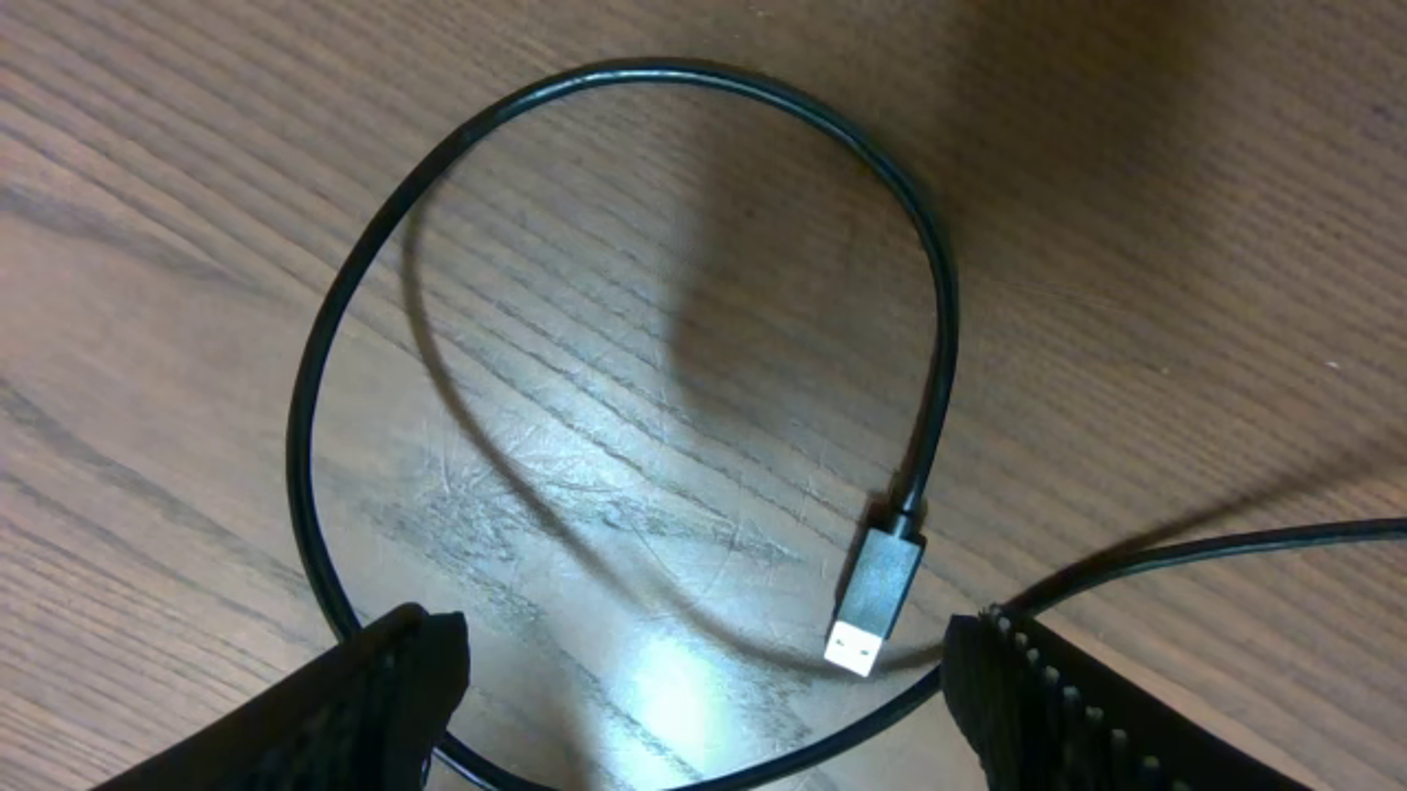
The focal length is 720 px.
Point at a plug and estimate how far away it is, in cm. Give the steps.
Pixel: (891, 552)
Edges: (847, 588), (901, 608)
Apparent size = √((901 − 847)² + (608 − 588)²) = 58 px
Physical size ≈ 1.4 cm
Depth = focal length × physical size / apparent size = 720 × 1.4 / 58 = 17.4 cm
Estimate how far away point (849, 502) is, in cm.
17.4
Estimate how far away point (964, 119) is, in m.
0.154
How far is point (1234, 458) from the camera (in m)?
0.165
